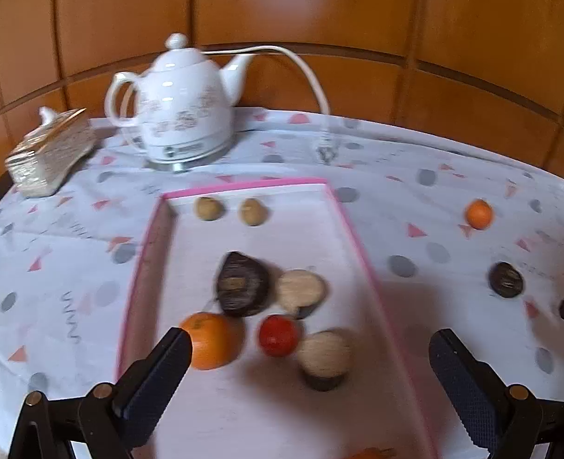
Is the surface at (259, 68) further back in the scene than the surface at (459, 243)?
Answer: Yes.
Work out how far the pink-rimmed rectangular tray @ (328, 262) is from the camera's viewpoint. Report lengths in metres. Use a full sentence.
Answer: From the viewpoint of this photo, the pink-rimmed rectangular tray @ (328, 262) is 0.258 meters away.
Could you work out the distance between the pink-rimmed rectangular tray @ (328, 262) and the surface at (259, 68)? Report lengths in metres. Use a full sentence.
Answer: The Euclidean distance from the pink-rimmed rectangular tray @ (328, 262) to the surface at (259, 68) measures 0.376 meters.
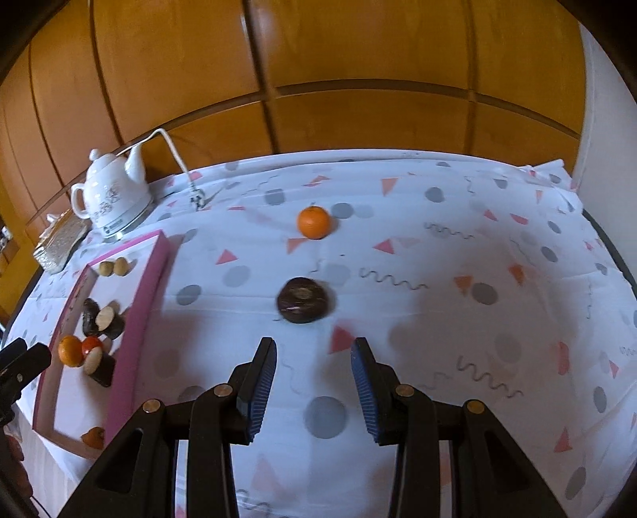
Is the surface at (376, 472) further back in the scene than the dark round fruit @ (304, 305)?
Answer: No.
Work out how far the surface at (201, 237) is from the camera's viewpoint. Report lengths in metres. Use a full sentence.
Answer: From the viewpoint of this photo, the surface at (201, 237) is 0.309 meters away.
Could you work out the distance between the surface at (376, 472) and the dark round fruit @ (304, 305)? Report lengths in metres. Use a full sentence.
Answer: The Euclidean distance from the surface at (376, 472) to the dark round fruit @ (304, 305) measures 0.137 meters.
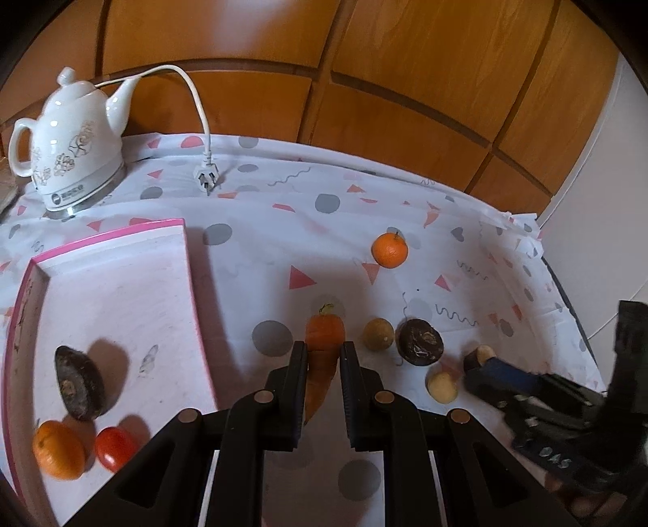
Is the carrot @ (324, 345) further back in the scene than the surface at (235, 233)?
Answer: No.
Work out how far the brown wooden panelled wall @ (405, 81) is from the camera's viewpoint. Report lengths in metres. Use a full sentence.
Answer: From the viewpoint of this photo, the brown wooden panelled wall @ (405, 81) is 0.289 meters away.
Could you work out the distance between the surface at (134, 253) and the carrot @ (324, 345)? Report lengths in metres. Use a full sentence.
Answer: The Euclidean distance from the surface at (134, 253) to the carrot @ (324, 345) measures 0.190 meters.
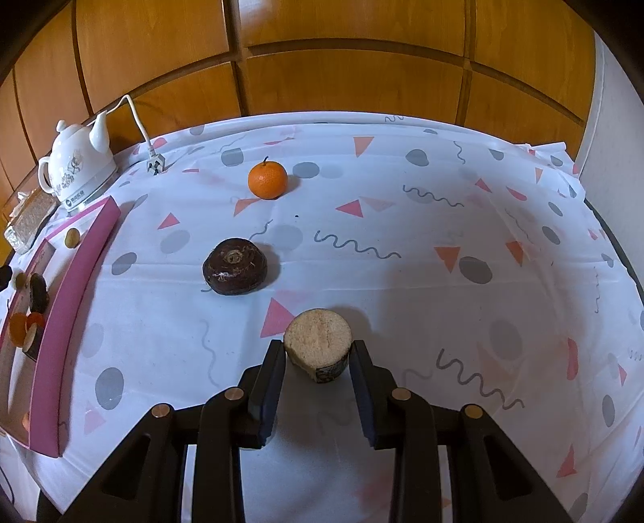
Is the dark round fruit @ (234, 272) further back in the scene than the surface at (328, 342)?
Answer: Yes.
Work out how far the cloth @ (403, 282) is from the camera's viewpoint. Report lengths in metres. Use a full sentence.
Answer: From the viewpoint of this photo, the cloth @ (403, 282) is 0.164 meters away.
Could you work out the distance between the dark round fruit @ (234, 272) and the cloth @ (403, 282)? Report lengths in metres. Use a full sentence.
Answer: The Euclidean distance from the dark round fruit @ (234, 272) to the cloth @ (403, 282) measures 0.111 meters.
